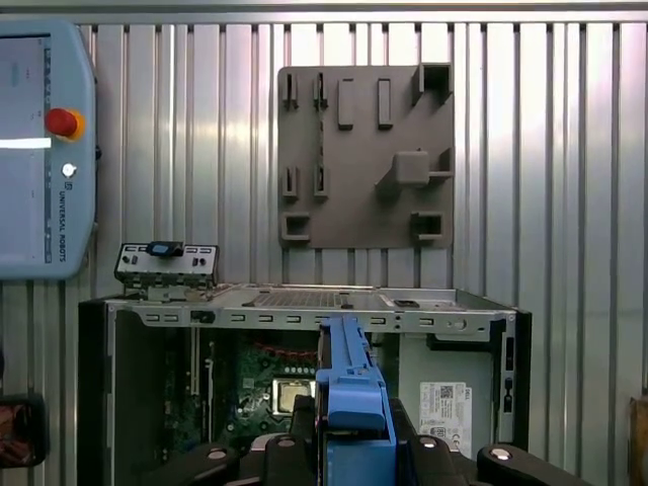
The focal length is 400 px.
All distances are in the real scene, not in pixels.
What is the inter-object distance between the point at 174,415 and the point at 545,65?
613 mm

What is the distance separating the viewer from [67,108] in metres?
0.449

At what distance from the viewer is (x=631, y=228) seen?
483mm

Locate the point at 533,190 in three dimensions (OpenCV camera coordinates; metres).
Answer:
(0.253, -0.069, 0.483)

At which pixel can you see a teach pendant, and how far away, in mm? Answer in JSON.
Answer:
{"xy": [46, 152], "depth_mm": 452}

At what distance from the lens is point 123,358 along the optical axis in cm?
34.1

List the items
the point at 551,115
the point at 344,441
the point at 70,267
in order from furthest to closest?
the point at 551,115 → the point at 70,267 → the point at 344,441

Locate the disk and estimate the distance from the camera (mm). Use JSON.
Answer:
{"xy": [348, 390], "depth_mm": 124}

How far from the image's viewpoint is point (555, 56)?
1.579 feet

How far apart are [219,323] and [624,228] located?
48.7cm

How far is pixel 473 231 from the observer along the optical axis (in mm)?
485

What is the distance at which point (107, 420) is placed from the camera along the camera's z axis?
0.322 meters

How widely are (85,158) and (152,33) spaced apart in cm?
17.6

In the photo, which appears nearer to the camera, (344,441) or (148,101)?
(344,441)

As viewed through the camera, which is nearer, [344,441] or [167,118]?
[344,441]

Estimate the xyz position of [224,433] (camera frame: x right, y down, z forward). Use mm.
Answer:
(-118, 219, 470)

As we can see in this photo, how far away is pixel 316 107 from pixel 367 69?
7.5 cm

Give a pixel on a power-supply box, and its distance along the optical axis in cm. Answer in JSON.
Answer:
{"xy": [446, 400], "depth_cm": 32.8}

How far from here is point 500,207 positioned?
48.4 centimetres

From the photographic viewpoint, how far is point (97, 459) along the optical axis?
1.049ft
